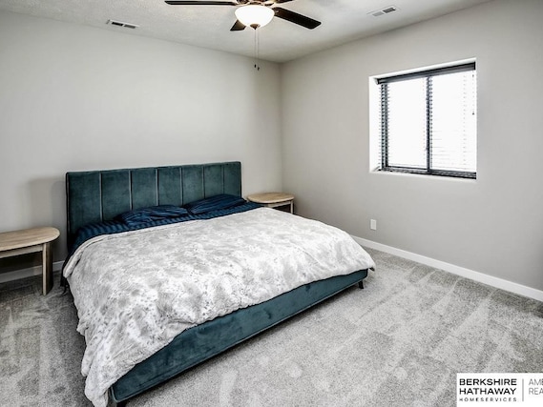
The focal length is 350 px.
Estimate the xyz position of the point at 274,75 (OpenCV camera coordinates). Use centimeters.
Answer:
(5, -194, 526)

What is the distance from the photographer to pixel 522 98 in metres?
2.85

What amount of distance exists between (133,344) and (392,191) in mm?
3156

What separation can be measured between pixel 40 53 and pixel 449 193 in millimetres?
4262

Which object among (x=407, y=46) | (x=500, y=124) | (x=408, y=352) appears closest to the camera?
(x=408, y=352)

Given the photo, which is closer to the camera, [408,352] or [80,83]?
[408,352]

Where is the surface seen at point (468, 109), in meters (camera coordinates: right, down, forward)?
(1.94, -0.93, 3.37)

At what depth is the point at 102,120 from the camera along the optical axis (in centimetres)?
384

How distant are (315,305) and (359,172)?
205cm

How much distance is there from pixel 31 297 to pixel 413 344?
3208 mm

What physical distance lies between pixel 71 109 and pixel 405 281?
380 centimetres

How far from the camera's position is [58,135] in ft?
11.8

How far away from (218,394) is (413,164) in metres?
3.18

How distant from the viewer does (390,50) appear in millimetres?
3806

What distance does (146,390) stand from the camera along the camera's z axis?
1.97 metres

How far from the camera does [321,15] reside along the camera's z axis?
333cm

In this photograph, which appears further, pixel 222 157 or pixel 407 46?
pixel 222 157

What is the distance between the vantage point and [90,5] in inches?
121

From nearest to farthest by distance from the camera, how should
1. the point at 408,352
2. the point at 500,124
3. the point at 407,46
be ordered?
the point at 408,352 < the point at 500,124 < the point at 407,46

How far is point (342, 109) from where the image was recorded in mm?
4447

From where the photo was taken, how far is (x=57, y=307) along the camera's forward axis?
2.98 meters

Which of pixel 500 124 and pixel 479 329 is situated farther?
pixel 500 124

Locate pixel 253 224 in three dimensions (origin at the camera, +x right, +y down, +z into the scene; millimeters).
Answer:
(-176, 206, 3427)
